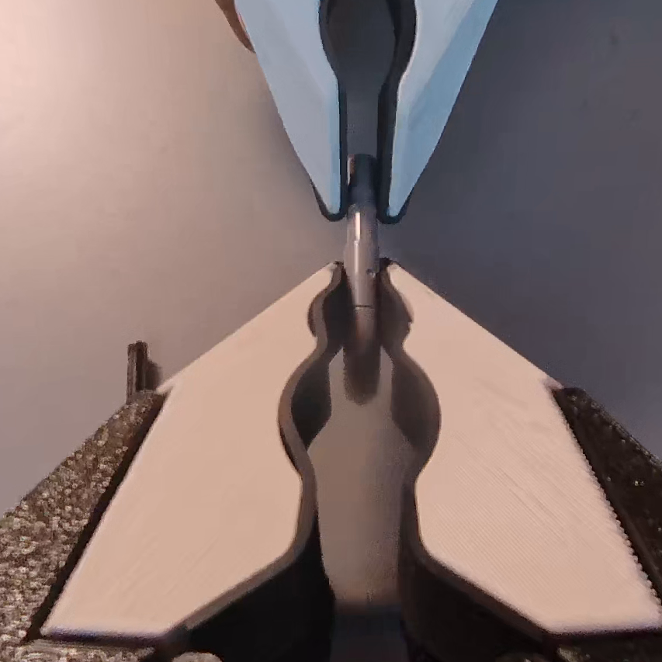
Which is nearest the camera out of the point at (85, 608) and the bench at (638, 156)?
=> point at (85, 608)
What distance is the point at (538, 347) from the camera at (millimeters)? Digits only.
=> 177
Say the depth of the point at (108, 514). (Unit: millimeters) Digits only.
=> 78
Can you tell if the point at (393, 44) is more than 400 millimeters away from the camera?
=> No
